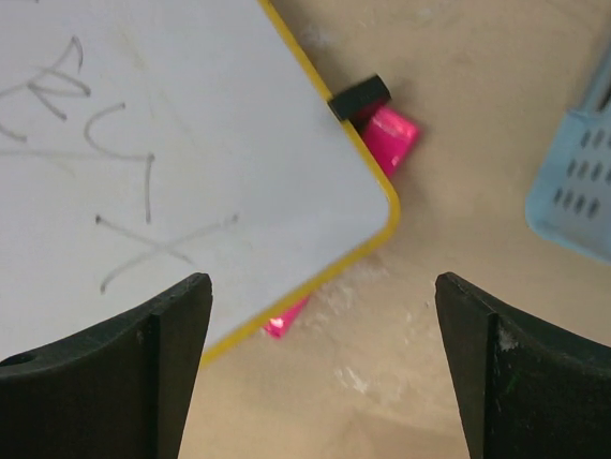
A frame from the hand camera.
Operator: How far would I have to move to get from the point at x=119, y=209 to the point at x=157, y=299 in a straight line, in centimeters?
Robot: 9.7
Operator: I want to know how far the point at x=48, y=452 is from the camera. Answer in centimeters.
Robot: 6.7
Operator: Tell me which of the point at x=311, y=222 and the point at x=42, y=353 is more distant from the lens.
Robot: point at x=311, y=222
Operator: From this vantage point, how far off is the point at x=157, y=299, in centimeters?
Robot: 11.7
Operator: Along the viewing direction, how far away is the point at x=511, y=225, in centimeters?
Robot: 22.8
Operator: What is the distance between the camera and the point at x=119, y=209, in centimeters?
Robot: 19.8
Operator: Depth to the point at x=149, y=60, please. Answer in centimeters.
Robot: 21.2
